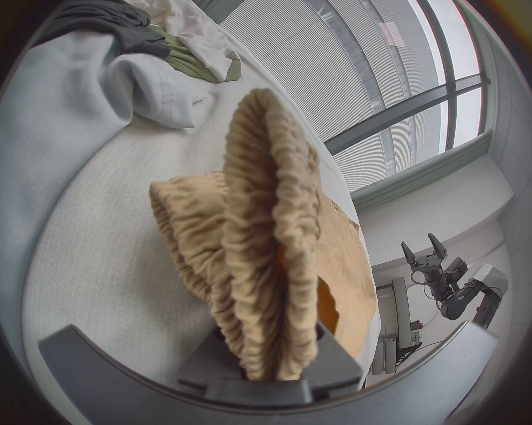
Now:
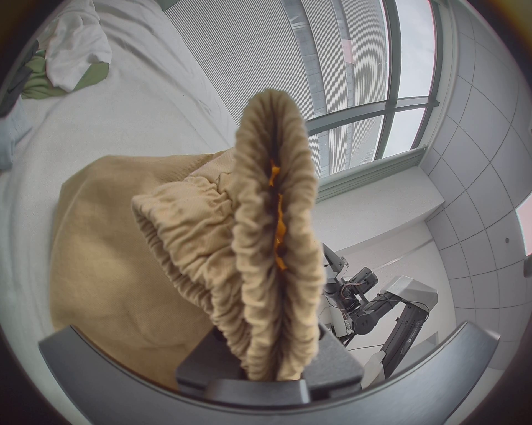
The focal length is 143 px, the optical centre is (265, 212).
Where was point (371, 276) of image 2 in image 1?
[463, 264]
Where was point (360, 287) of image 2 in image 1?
[454, 275]
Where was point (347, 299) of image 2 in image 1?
[444, 287]
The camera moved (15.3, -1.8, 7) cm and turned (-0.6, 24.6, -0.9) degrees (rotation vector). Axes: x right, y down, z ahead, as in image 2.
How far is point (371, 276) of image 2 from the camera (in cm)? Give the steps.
Same point in image 1: (463, 264)
Lens distortion: too large to triangulate
Depth ≈ 30.2 cm
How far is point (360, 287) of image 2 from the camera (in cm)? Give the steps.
Same point in image 1: (454, 275)
Lens distortion: too large to triangulate
Depth ≈ 30.6 cm
